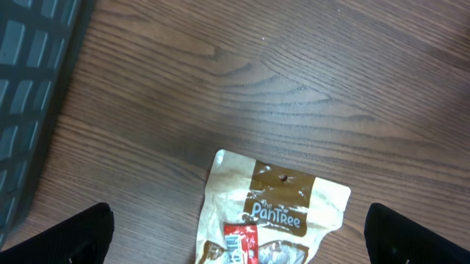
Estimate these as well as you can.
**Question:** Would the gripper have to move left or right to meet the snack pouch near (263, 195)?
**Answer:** right

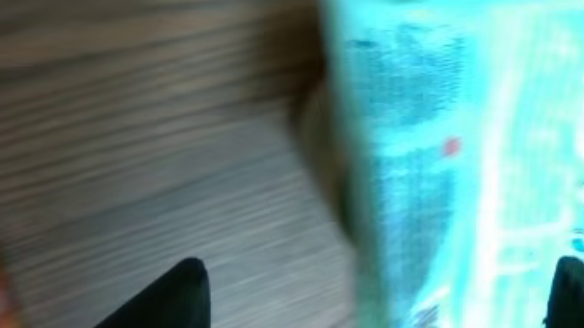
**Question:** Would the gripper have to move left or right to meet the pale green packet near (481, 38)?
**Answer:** right

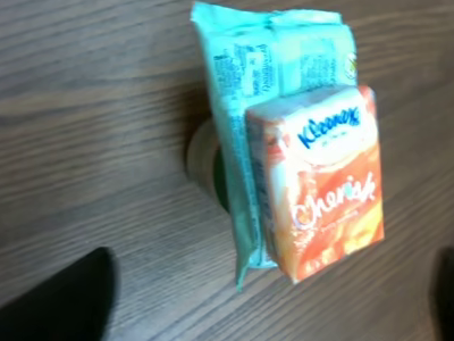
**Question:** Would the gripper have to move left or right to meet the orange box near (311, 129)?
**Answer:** right

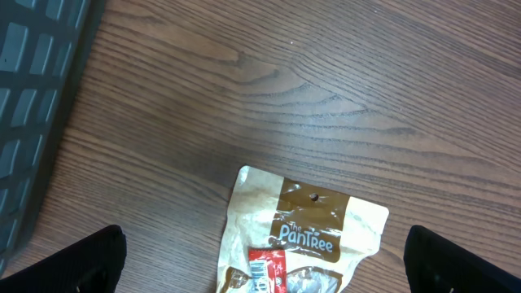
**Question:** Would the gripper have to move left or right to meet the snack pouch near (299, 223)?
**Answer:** right

